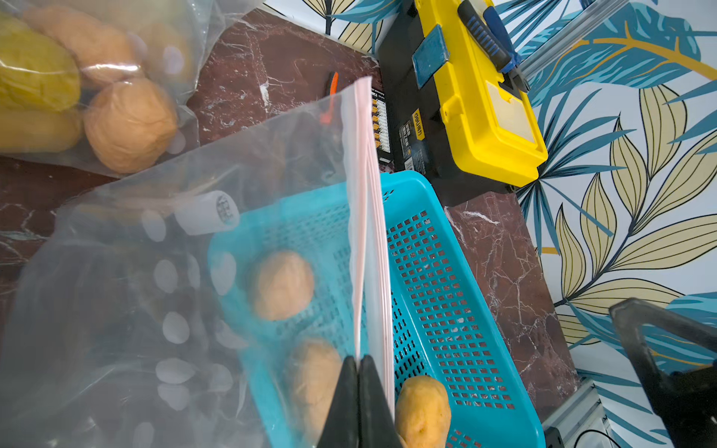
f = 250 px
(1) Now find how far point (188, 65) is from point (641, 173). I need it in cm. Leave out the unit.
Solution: 79.7
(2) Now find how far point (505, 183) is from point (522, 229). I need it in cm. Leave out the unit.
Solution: 33.2
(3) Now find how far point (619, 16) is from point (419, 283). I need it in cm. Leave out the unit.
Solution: 72.0
